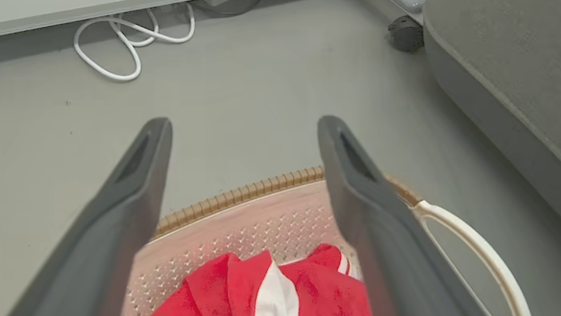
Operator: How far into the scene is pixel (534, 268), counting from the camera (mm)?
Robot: 477 mm.
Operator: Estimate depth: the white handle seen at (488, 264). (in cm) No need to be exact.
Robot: 28 cm.
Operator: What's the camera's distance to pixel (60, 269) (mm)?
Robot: 67 mm.
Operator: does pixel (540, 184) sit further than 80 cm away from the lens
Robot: No.
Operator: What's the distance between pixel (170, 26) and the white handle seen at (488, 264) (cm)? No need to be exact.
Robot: 56 cm.
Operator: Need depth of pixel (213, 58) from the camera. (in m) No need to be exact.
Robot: 0.60 m.
